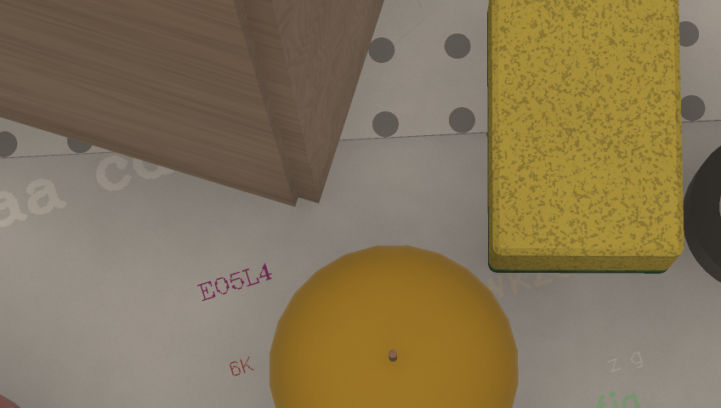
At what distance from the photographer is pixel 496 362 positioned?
0.601 meters

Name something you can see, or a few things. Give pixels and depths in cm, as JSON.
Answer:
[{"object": "sponge", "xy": [584, 136], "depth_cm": 63.1}]

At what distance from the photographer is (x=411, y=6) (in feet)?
2.237

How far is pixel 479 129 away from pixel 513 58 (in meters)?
0.044

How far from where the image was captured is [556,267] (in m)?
0.650

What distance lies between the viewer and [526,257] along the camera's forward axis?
63.0 cm

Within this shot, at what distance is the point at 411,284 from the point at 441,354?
0.078 ft

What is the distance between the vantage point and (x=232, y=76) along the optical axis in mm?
503

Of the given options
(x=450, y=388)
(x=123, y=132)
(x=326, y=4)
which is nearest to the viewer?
(x=326, y=4)

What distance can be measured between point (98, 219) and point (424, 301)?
0.440 ft

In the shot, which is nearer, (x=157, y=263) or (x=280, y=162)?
(x=280, y=162)

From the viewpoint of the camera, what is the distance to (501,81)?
0.635 m

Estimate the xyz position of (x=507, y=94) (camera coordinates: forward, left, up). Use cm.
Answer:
(63.4, -4.7, 3.5)

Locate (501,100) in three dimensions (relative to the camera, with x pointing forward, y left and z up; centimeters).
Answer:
(63.4, -4.5, 3.3)

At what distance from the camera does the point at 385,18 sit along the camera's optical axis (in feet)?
2.235

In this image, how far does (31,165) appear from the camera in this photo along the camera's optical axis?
2.218ft

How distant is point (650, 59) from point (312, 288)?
0.432 ft

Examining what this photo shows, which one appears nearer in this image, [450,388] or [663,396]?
[450,388]
